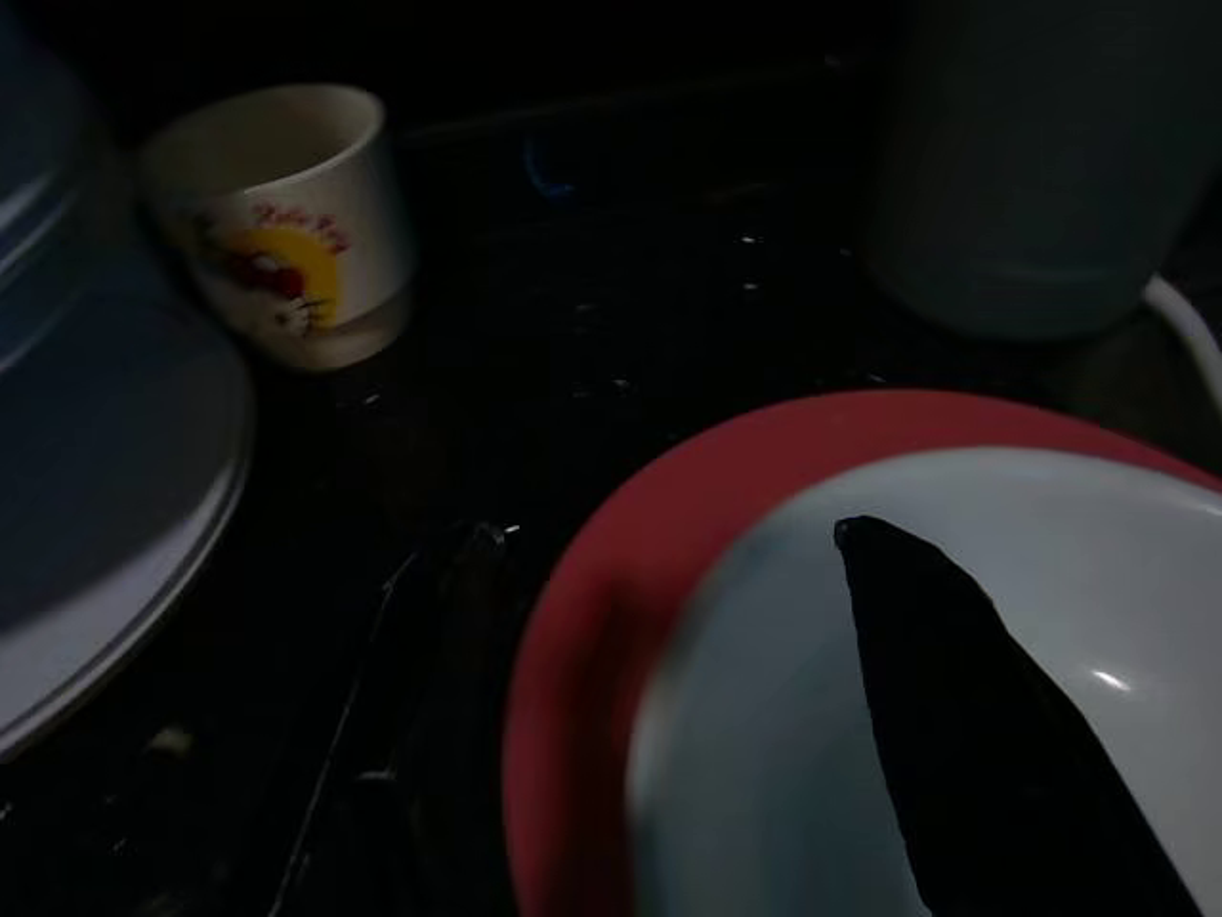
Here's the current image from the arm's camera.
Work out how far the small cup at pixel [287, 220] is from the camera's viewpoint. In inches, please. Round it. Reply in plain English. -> The small cup at pixel [287, 220] has a depth from the camera of 10 in.
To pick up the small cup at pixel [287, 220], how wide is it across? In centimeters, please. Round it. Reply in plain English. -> The small cup at pixel [287, 220] measures 7 cm across.
